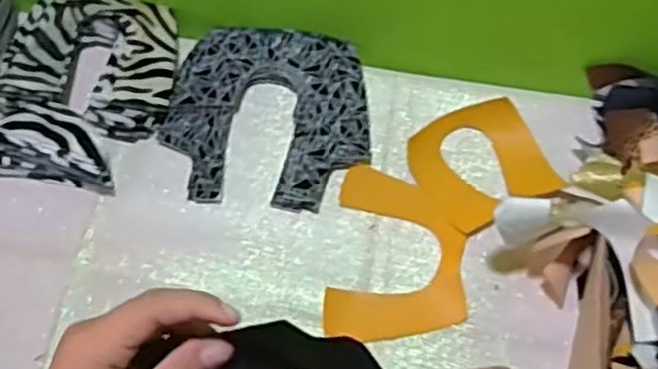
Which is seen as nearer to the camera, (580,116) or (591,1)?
(591,1)

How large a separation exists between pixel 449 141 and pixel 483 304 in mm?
167

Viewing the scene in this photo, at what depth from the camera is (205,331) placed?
34.3 cm

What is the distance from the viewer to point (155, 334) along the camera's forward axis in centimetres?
33.5

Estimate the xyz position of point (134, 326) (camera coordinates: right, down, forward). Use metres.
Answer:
(-0.085, 0.062, 0.331)

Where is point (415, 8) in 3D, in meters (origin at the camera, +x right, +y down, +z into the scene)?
(0.084, -0.170, 0.751)

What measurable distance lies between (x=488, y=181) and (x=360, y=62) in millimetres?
171

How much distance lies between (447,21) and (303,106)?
161 millimetres

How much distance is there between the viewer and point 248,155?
2.394 ft

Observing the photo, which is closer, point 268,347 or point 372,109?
point 268,347

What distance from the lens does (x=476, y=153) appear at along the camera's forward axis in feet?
2.460

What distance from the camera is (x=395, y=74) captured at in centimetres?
80.7

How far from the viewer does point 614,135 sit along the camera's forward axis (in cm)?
75.4

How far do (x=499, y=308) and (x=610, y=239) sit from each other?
0.130 m

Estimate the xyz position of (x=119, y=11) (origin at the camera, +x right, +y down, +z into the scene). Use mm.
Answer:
(-211, -174, 768)

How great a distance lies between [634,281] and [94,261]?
1.466 feet

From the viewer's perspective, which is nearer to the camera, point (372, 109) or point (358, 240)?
point (358, 240)

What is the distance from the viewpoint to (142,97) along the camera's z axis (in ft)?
2.375

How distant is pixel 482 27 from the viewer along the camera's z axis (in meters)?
0.744

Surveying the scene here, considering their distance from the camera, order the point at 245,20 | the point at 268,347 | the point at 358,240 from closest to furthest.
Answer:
the point at 268,347, the point at 358,240, the point at 245,20

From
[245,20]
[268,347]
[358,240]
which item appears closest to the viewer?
[268,347]

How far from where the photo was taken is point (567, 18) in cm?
71.3

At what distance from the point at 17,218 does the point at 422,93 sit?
41.1 centimetres
